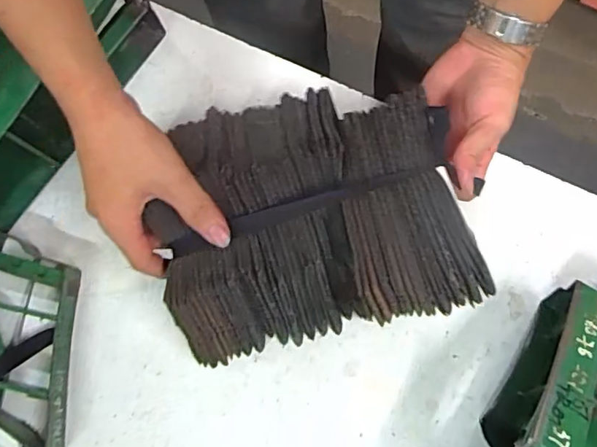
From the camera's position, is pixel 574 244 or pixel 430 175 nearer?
pixel 430 175

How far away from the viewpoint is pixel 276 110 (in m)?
0.43

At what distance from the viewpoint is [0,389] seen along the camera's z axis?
448 mm

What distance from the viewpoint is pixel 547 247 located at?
0.47 m

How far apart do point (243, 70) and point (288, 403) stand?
33.0 cm

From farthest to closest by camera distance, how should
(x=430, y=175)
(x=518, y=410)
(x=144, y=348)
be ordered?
(x=144, y=348) → (x=518, y=410) → (x=430, y=175)

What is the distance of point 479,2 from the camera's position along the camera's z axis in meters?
0.40

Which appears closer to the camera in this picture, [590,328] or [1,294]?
[590,328]

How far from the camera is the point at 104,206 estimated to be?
15.11 inches

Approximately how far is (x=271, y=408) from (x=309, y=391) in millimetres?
35

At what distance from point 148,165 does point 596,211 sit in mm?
405

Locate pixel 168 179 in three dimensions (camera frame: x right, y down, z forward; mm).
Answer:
(-95, -33, 375)

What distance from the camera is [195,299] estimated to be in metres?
0.40

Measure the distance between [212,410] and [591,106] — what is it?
3.729 feet

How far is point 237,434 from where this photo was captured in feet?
1.47

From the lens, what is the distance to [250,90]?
524 mm

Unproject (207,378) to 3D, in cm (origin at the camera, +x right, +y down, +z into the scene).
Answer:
(-7.9, 13.4, 45.7)

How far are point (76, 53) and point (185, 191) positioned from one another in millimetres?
118

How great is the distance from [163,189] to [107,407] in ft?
0.69

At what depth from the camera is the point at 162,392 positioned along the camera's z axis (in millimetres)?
459

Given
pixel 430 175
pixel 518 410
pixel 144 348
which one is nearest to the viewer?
pixel 430 175

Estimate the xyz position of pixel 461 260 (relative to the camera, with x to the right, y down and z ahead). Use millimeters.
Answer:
(114, 26, 355)

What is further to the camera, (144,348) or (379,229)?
(144,348)
